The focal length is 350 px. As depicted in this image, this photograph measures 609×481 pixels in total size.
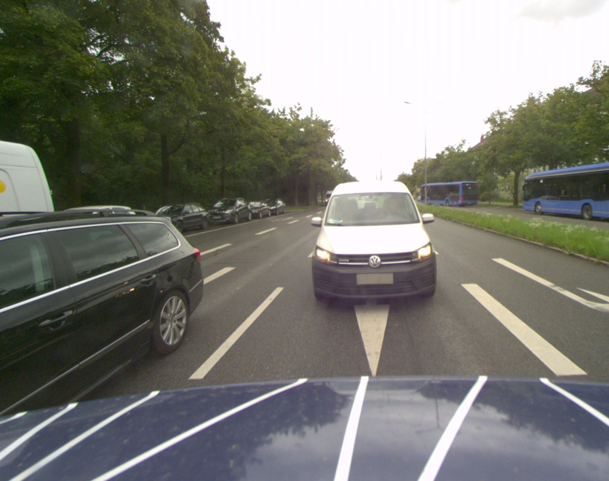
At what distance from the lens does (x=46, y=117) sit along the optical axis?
83.1 feet

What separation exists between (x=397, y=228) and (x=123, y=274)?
3.59 meters

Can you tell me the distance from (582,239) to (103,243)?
30.2 feet

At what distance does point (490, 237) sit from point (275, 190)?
144 feet

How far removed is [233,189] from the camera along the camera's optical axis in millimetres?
41795

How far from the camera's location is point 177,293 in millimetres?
4131

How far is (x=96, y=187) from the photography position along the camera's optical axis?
2711 centimetres

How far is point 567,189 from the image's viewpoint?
2269 cm

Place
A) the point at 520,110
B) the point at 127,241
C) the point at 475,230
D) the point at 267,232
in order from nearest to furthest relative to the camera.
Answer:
1. the point at 127,241
2. the point at 475,230
3. the point at 267,232
4. the point at 520,110

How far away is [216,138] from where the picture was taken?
77.8 feet

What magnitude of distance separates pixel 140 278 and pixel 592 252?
795 cm

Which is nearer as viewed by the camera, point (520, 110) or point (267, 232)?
point (267, 232)

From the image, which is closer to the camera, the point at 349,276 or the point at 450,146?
the point at 349,276

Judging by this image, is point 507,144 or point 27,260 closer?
point 27,260

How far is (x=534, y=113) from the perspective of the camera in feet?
81.1

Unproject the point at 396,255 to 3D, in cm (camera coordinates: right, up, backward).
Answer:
(124, -21, -449)

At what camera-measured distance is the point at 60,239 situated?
327 cm

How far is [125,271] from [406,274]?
10.0 ft

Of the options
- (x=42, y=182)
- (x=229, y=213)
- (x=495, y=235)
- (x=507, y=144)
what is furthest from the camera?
(x=507, y=144)

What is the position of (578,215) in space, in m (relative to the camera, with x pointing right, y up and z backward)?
(16.79, 1.42, -18.79)

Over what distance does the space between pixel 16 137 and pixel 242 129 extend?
13.4 metres

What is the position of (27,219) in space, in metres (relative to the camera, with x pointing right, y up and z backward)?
(-4.33, 0.39, -6.51)

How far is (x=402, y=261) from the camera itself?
4.54 metres
